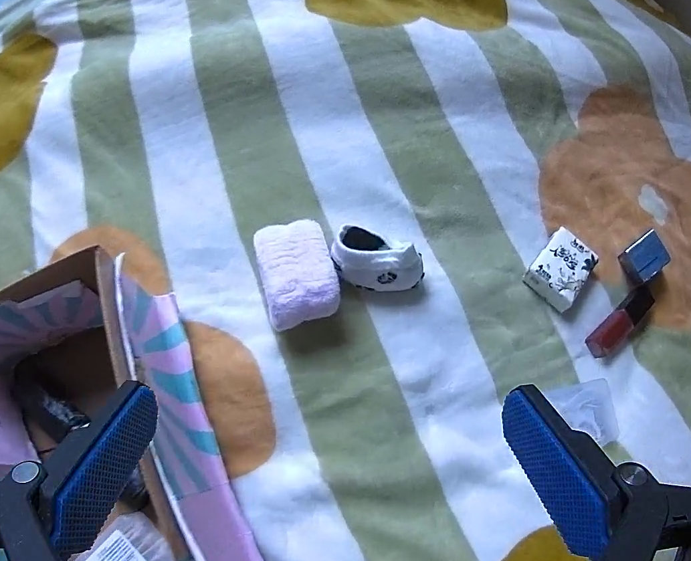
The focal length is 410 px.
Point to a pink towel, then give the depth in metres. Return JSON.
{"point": [296, 273], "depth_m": 0.28}

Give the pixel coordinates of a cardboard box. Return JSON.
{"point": [111, 329]}

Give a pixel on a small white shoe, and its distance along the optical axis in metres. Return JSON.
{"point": [378, 267], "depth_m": 0.29}

